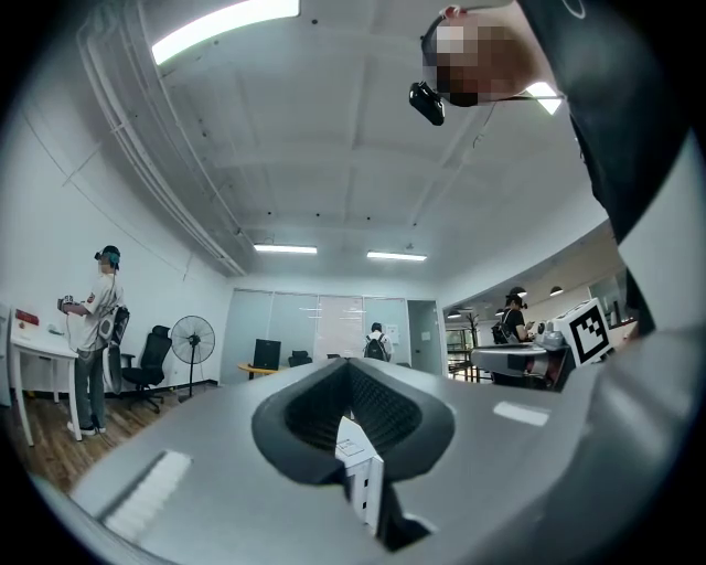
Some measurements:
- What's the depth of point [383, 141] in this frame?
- Maybe 206.6 cm.
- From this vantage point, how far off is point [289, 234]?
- It's roughly 402.9 cm from the lens.
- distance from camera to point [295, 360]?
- 325.6 cm.
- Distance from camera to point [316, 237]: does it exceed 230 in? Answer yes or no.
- No.
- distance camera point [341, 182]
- It's roughly 279.1 cm from the lens.
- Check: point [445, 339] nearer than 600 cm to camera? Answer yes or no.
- Yes.
